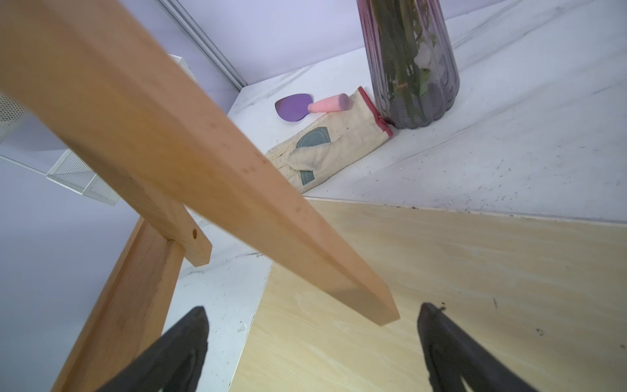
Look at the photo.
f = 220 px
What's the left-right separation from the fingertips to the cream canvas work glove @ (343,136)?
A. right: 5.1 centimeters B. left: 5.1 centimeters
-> A.
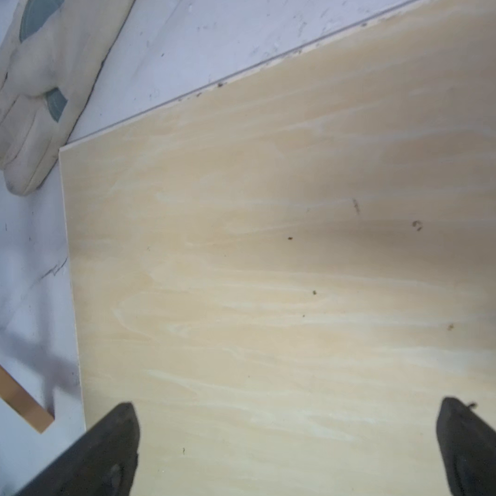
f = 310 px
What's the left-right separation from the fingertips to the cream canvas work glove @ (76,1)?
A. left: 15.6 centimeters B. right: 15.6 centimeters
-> A.
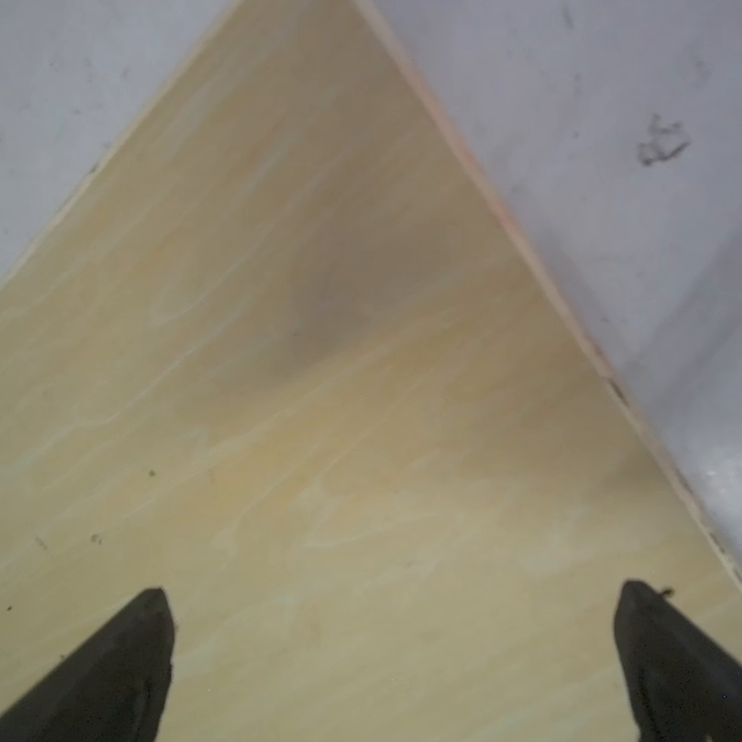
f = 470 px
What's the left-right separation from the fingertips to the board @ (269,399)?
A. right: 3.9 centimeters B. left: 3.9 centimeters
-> B.
